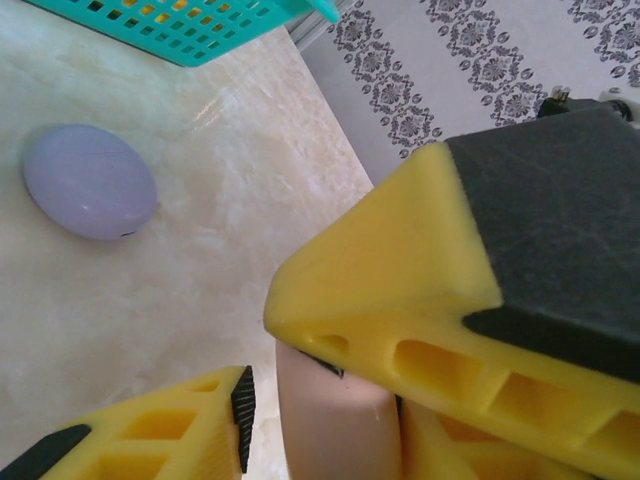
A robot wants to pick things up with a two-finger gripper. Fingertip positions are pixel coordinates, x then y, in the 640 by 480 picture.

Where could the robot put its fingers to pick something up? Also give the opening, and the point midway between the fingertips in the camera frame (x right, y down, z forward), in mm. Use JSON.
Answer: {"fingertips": [[2, 126], [157, 246]], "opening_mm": 71, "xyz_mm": [-92, -21, 160]}

